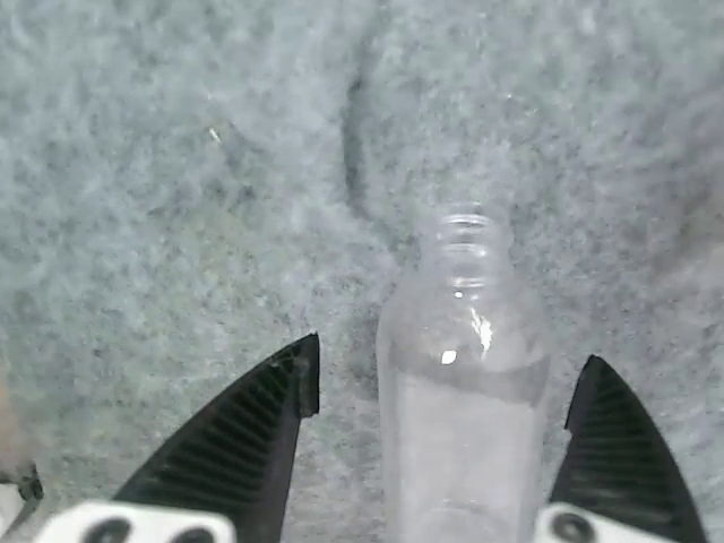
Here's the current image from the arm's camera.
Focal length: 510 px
Query: From where the camera is, is the capless bottle at pixel (466, 419) the more distant one compared to pixel (678, 189)? Answer yes or no.
Result: Yes.
Query: What distance separates pixel (266, 162) from the camera in centimeters?
Result: 12.8 centimeters.
Query: Distance from pixel (266, 162) to the capless bottle at pixel (466, 419) in centimeters?
Result: 9.2 centimeters.
Query: Could you work out the distance between pixel (226, 232) and pixel (678, 189) in centimeters?
Result: 11.7 centimeters.
Query: What is the distance between pixel (450, 247) and pixel (464, 256), measured point to point in centimeters?
Result: 0.5 centimeters.
Query: Roughly how far is pixel (348, 500) from pixel (89, 114) in the actual scene in centimeters?
Result: 14.4 centimeters.
